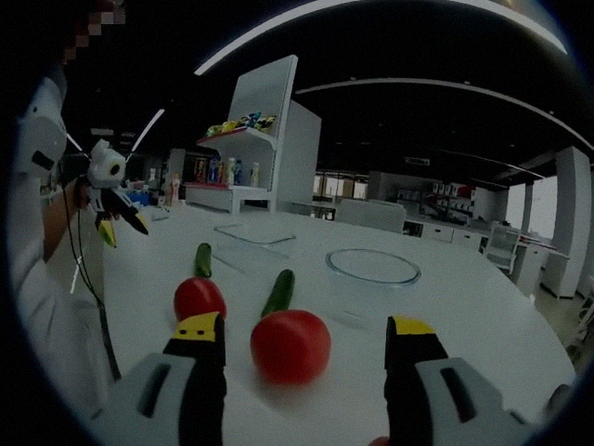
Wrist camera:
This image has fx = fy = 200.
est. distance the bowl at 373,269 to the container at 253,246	25 centimetres
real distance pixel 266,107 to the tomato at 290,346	159 centimetres
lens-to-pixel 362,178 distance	550 centimetres
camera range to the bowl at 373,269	37 centimetres
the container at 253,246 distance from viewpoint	39 centimetres
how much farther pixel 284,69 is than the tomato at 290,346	109 centimetres
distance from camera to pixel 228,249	44 centimetres
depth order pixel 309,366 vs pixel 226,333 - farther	pixel 226,333
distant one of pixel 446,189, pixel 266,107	pixel 446,189
